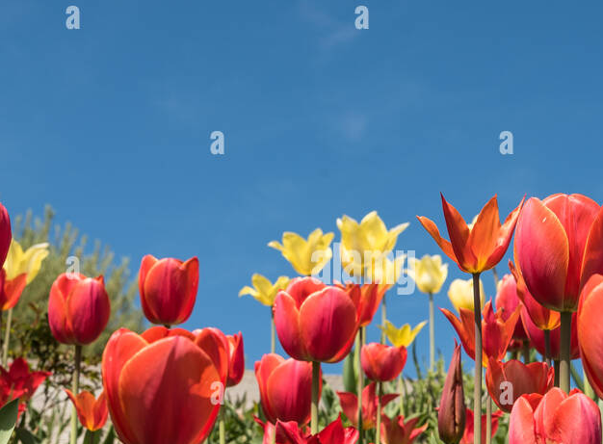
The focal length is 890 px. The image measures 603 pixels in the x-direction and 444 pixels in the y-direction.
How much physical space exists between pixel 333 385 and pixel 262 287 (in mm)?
4725

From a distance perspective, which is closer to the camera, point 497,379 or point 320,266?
point 497,379

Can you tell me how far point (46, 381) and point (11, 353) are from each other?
212 centimetres

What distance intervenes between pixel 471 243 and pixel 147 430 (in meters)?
0.90

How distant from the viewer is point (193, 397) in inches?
44.9

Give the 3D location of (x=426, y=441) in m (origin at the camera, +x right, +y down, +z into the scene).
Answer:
(0.68, 1.19, 4.72)

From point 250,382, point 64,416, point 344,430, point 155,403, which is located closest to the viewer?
point 155,403

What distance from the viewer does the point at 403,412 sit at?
538 cm

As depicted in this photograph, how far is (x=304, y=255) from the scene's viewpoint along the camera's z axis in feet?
14.3

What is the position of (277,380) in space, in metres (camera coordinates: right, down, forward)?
(-0.07, 0.45, 2.48)

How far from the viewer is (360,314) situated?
2925 millimetres

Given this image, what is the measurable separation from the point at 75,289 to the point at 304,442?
3.93 ft

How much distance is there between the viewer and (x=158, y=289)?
2822mm

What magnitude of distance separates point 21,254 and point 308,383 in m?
1.98

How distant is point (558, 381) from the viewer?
181cm

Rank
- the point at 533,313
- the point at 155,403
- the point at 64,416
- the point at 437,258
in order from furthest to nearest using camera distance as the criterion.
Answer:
1. the point at 64,416
2. the point at 437,258
3. the point at 533,313
4. the point at 155,403

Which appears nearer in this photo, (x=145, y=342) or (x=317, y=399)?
(x=145, y=342)

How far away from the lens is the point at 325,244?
14.3 ft

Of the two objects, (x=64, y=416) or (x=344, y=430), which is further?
(x=64, y=416)

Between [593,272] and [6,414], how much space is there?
1862mm

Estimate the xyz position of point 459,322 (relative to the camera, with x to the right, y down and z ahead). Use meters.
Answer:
(0.38, 0.24, 2.11)

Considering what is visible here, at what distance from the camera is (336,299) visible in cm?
228

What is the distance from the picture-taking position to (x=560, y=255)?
4.97 feet
